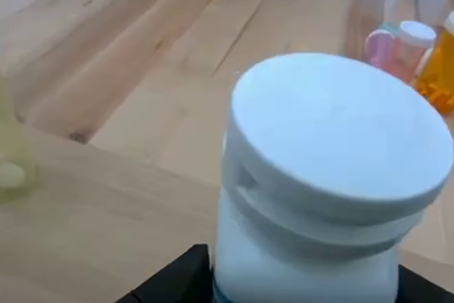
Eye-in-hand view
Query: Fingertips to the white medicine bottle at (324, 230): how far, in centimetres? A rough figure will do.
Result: about 5 cm
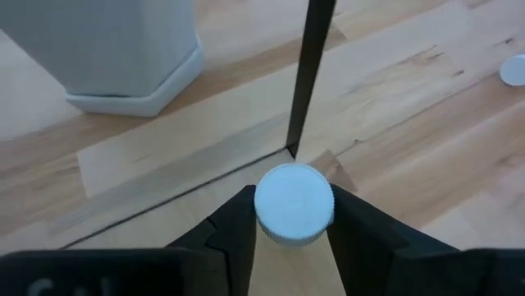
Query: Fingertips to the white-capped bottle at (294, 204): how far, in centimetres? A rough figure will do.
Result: about 2 cm
